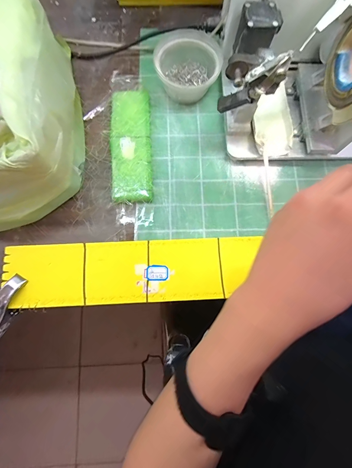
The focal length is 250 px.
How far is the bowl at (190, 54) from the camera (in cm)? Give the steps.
Endpoints: (188, 29), (188, 104)
Physical span ≈ 11.7 cm
Span in the image = 104 - 29 = 75 px
Distance = focal length * physical span / span in the image = 250 * 11.7 / 75 = 39.0 cm
